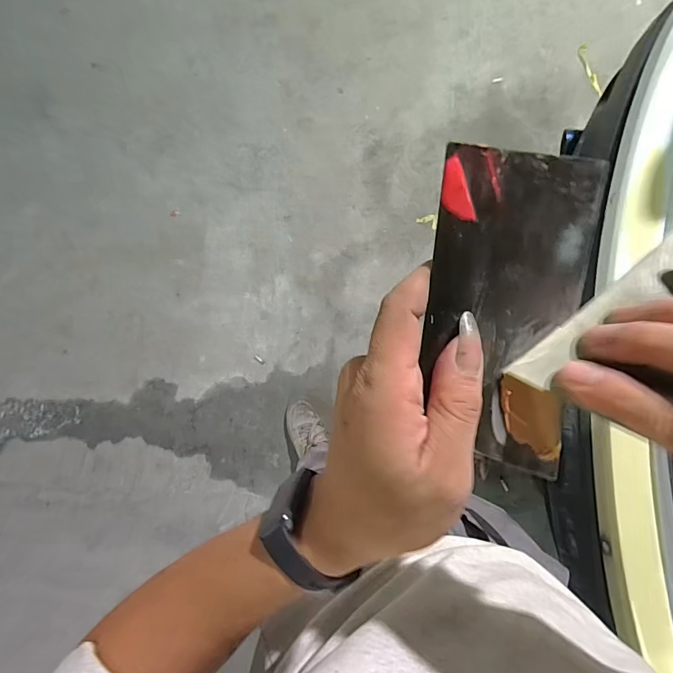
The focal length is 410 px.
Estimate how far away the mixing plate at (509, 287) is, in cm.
18.5
